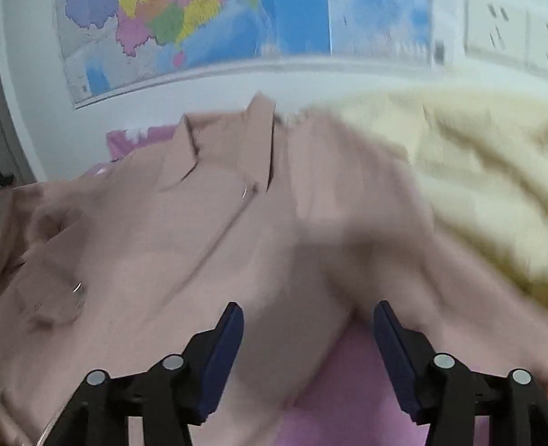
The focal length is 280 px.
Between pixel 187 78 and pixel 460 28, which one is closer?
pixel 460 28

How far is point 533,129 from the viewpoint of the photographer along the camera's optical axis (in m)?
0.154

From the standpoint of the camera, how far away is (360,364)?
0.555ft

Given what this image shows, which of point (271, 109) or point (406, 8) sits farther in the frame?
point (271, 109)

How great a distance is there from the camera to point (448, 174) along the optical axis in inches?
7.08

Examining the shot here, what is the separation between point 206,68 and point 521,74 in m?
0.414

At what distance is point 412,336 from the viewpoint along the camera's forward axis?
0.082 metres

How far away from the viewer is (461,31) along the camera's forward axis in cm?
19.9

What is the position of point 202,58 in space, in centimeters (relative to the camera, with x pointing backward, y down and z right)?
(-35.0, -24.0, -11.0)

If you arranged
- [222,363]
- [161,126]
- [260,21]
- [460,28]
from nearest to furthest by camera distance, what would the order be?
1. [222,363]
2. [460,28]
3. [260,21]
4. [161,126]

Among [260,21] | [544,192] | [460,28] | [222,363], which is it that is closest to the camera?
[222,363]

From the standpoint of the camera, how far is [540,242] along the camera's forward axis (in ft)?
0.425

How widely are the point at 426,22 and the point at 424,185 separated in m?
0.199

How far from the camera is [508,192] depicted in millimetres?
146

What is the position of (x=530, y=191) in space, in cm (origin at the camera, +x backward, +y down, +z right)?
(-13.3, -2.6, 17.5)

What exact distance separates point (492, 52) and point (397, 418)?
0.362m

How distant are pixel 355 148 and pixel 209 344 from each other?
0.205 m

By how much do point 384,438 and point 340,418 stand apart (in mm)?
33

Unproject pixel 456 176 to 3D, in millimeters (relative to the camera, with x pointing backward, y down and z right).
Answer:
(-176, -37, 134)

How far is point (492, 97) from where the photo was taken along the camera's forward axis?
20.0 cm

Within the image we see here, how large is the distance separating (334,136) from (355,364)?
0.197 m

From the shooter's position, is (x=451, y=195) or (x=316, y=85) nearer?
(x=451, y=195)

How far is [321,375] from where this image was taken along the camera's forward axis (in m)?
0.170
